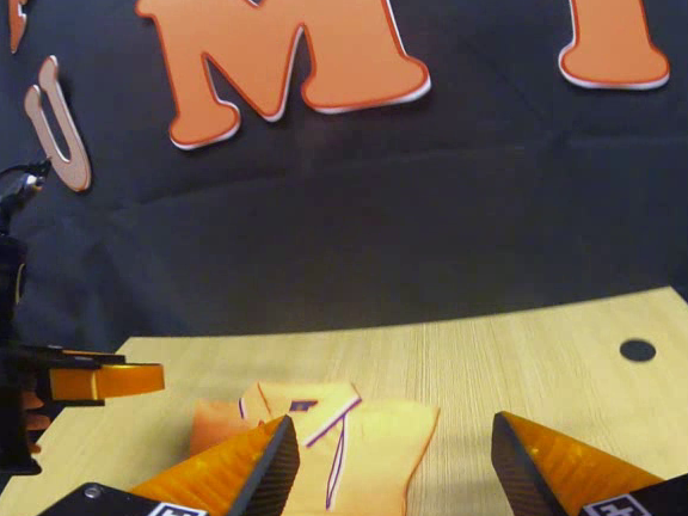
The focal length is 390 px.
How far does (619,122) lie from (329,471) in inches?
22.11

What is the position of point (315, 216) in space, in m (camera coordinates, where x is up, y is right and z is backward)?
(0.062, -0.038, -0.507)

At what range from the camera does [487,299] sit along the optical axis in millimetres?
539

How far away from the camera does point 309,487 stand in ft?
1.10

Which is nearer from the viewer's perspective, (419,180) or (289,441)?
(289,441)

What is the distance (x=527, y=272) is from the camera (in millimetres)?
499

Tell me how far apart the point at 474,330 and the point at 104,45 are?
2.479 feet

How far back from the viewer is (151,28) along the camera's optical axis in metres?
0.38

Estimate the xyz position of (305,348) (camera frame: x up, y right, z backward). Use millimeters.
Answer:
(-166, -65, -607)

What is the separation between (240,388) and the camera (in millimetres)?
536

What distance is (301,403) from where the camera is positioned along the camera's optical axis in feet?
1.55

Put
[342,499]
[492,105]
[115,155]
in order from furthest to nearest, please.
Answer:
[115,155]
[492,105]
[342,499]

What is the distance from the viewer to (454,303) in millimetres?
555

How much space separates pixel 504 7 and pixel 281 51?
25.8 cm

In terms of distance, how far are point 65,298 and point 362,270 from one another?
72.8cm

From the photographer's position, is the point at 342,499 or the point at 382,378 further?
the point at 382,378

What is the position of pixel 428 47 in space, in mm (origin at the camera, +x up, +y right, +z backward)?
(260, 84, -349)

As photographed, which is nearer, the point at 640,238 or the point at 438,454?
the point at 438,454

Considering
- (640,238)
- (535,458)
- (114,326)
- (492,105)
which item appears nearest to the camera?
(535,458)

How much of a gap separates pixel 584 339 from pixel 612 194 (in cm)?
22.8

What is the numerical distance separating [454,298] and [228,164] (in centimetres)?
38.6

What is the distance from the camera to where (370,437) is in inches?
15.17

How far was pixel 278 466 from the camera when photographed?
0.12 meters
